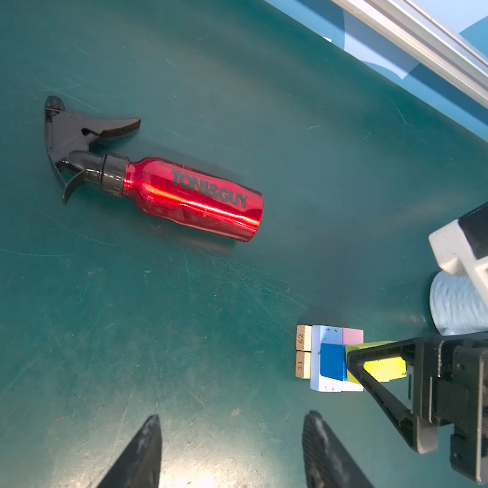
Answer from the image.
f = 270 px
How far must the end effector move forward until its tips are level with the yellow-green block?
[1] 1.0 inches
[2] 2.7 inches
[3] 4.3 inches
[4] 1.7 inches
[3]
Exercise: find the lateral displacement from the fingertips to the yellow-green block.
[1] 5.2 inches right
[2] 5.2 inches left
[1]
